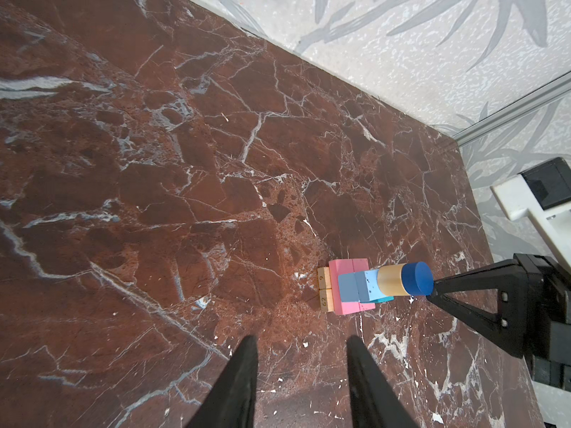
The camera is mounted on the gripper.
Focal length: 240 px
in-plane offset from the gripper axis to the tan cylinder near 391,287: right 91 millimeters, down 88 millimeters
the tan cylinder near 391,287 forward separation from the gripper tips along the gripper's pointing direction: 127 millimeters
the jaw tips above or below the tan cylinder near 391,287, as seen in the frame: below
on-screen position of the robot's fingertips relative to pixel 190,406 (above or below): above
